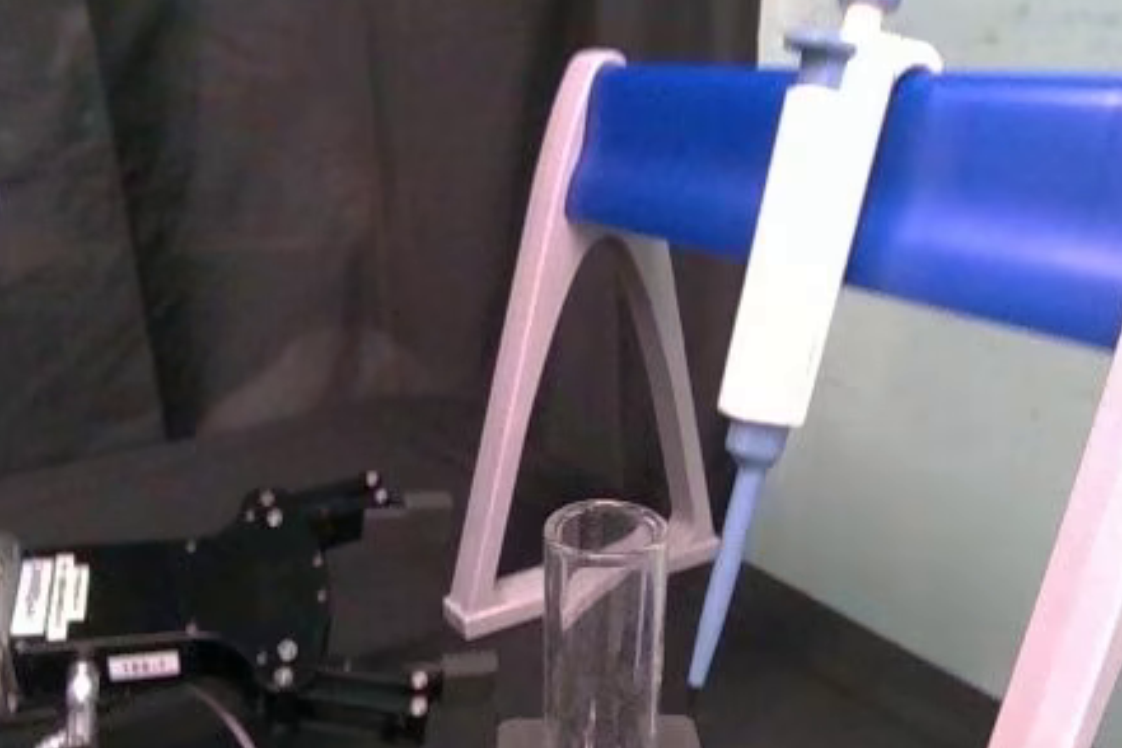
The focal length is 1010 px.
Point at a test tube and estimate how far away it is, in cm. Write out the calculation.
Pixel: (591, 566)
Endpoints: (545, 726), (655, 726)
Apparent size = 655 - 545 = 110 px
True size ≈ 1.5 cm
Depth = focal length × true size / apparent size = 1010 × 1.5 / 110 = 13.8 cm
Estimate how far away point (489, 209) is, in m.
0.804
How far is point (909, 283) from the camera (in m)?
0.302
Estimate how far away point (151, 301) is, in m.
0.710
